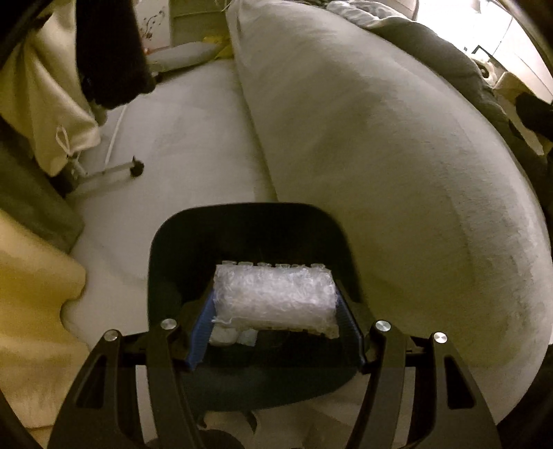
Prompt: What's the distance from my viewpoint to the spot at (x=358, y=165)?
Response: 20.1 centimeters

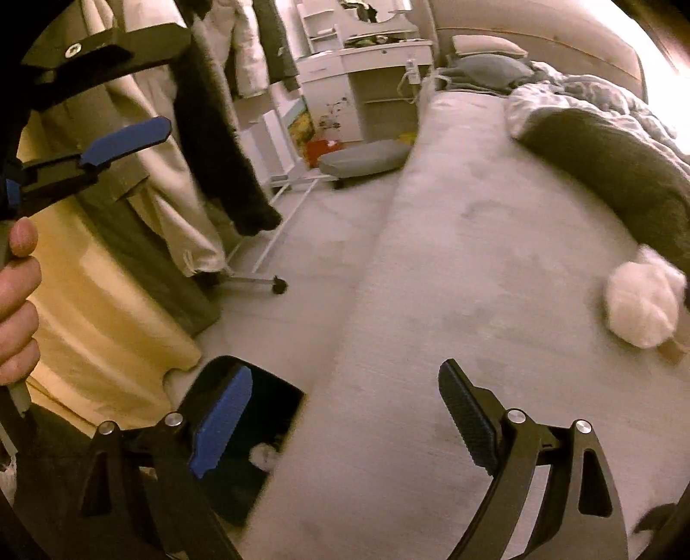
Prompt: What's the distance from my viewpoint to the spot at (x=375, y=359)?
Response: 16.4 centimeters

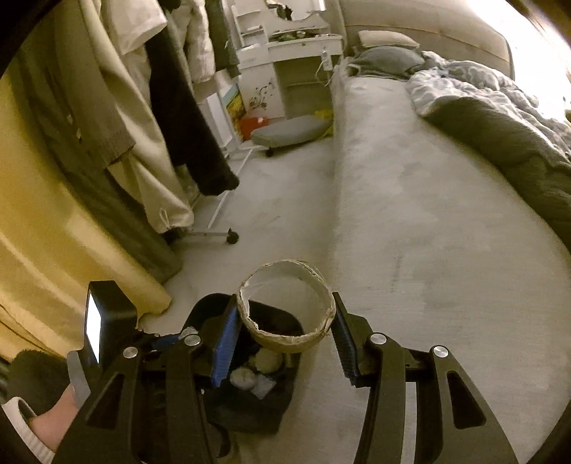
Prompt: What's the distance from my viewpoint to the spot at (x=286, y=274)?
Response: 12.3 centimeters

